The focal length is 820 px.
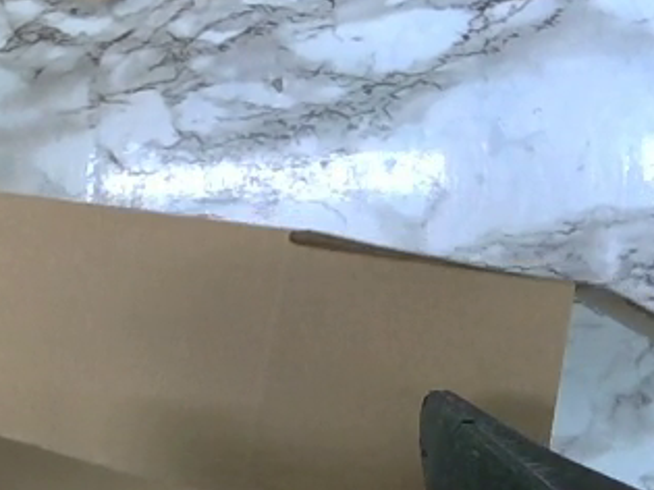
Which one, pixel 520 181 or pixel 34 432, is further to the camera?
pixel 520 181

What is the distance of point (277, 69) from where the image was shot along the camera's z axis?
0.375 meters

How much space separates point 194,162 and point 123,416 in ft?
0.726

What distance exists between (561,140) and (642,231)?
0.047m

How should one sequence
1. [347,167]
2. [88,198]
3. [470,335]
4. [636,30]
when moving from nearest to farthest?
1. [470,335]
2. [636,30]
3. [347,167]
4. [88,198]

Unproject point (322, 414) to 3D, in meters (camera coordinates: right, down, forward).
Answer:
(-0.001, 0.035, 0.170)

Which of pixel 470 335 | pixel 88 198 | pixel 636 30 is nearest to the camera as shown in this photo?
pixel 470 335

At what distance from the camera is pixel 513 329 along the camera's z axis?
0.165 metres

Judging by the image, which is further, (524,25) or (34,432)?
(524,25)

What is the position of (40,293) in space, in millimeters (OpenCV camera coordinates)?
(-68, 12, 188)

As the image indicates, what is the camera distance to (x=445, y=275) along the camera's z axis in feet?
0.553

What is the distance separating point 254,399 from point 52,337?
0.171ft

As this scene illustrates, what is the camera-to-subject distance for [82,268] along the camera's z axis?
7.34 inches

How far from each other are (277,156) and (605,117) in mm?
136

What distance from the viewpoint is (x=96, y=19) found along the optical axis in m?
0.401

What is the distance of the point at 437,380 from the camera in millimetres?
166

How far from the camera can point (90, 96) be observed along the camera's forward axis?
40.2 cm

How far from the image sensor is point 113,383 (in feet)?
0.594

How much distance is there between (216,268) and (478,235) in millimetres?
190

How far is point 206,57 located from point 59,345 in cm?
22.8

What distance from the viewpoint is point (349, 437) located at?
0.552 ft

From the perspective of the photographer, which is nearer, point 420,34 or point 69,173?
point 420,34

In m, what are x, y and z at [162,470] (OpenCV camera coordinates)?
(-0.036, 0.050, 0.175)
